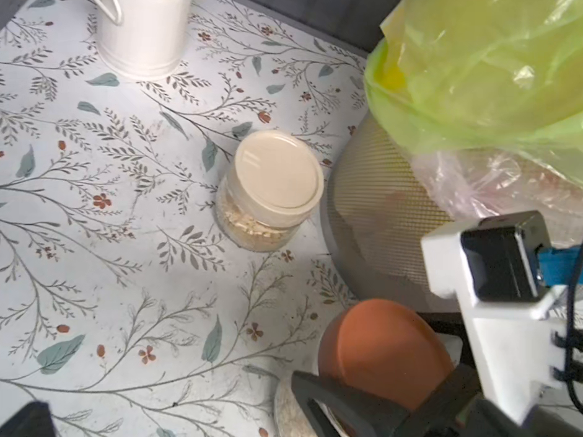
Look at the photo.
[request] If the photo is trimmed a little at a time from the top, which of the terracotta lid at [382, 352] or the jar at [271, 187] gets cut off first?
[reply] the jar
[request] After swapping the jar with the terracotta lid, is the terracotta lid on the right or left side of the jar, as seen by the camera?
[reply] left
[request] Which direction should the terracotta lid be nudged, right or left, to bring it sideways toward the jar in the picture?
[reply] left
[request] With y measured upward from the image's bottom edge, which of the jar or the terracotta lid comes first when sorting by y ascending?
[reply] the terracotta lid
